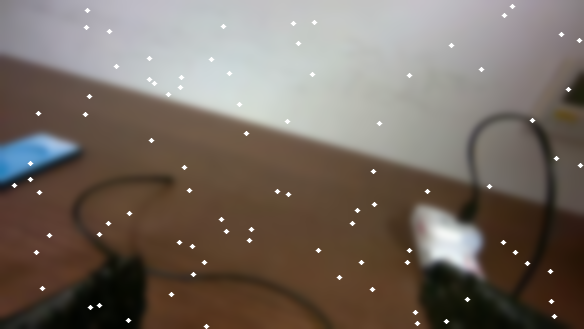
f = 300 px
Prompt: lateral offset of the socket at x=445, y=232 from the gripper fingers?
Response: right: 17.9cm

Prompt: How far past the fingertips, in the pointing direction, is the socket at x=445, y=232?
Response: 20.6cm

